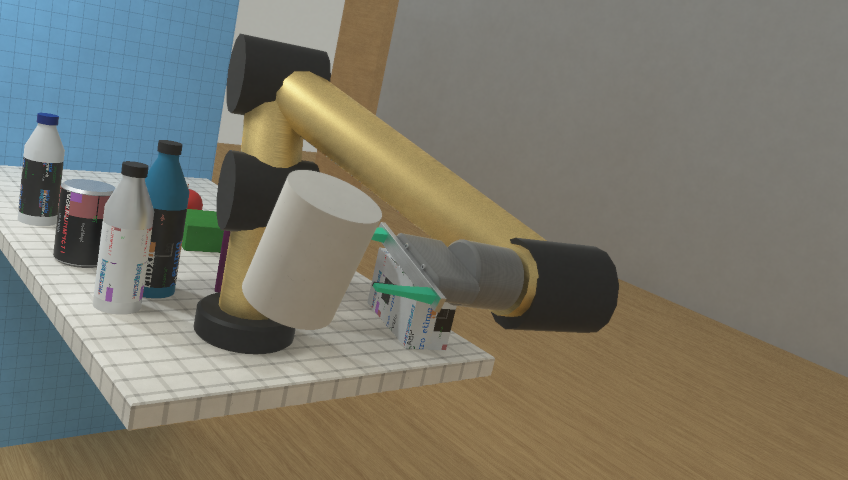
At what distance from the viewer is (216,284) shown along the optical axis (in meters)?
1.096

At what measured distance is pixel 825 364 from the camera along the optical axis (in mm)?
3632

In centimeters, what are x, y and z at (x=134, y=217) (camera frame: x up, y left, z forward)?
(2.7, 34.5, 92.6)

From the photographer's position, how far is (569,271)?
2.551 ft

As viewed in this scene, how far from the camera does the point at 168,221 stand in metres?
1.005

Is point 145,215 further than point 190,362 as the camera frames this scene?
Yes

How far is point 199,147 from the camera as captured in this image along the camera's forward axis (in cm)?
174.6

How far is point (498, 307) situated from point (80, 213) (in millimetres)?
622

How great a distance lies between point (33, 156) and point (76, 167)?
17.03 inches

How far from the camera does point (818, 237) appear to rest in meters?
3.654

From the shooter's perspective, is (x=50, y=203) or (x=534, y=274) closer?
(x=534, y=274)

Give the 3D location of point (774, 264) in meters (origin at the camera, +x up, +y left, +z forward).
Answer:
(-0.120, -1.715, 3.805)

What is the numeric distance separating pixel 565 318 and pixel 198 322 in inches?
17.38

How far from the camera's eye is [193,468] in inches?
69.34

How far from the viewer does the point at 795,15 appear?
373.0 centimetres

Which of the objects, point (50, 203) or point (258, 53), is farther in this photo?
point (50, 203)

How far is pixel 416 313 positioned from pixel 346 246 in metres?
0.445

